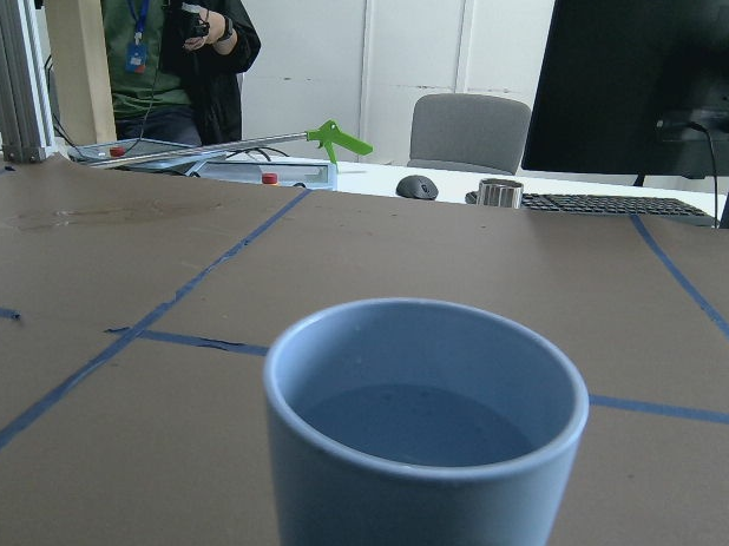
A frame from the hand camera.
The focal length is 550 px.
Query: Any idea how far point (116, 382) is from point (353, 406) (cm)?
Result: Roughly 18.8 cm.
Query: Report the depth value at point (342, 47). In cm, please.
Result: Estimated at 244.0 cm.
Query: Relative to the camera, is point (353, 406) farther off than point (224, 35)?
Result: Nope
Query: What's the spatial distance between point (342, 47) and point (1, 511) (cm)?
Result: About 248.3 cm apart.
